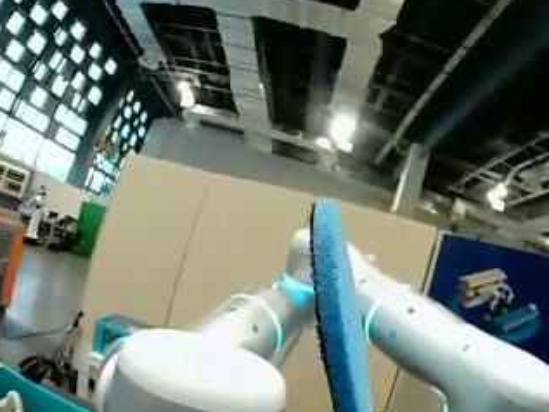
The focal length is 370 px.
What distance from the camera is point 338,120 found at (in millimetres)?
7224

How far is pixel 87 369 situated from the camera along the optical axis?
1.494 m

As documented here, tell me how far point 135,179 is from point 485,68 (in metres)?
4.844

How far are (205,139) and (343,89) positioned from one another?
4198mm

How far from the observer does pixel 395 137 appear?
278.98 inches

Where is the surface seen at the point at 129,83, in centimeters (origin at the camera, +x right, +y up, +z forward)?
(-386.5, 322.5, 862.9)

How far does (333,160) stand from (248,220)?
20.538 feet

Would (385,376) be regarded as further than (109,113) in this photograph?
No

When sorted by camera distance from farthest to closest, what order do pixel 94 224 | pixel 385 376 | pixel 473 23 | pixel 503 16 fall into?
pixel 94 224 → pixel 473 23 → pixel 503 16 → pixel 385 376

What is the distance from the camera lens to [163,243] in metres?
2.508

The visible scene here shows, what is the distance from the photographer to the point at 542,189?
19.538 ft

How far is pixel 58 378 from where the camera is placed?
2.055m

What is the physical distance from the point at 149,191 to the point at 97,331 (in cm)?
126.9

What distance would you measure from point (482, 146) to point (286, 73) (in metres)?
3.973

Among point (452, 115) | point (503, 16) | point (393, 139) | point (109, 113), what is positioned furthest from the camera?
point (109, 113)

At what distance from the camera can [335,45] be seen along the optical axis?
224.31 inches

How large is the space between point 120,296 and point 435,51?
16.774 ft

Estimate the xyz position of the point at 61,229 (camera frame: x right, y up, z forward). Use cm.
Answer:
(-426.5, -22.5, 638.4)

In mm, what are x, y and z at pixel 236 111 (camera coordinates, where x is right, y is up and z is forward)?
(-981, 2269, 8630)

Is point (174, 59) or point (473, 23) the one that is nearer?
point (473, 23)

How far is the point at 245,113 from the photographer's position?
27.168ft

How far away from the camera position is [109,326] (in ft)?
5.111

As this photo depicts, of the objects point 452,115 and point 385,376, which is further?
point 452,115
